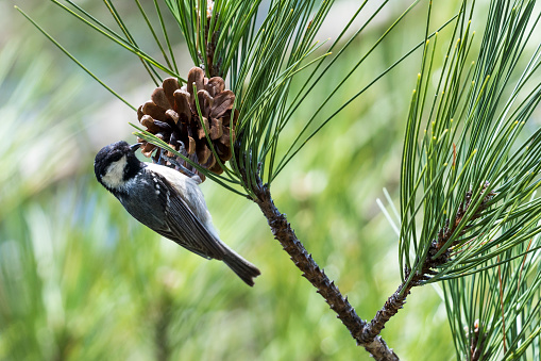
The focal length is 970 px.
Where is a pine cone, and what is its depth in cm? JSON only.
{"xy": [187, 120], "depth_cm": 43.0}
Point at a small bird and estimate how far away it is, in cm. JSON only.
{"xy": [166, 203], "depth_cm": 60.7}
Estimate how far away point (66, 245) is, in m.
0.584
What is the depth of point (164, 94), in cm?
42.6
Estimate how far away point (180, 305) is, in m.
0.577
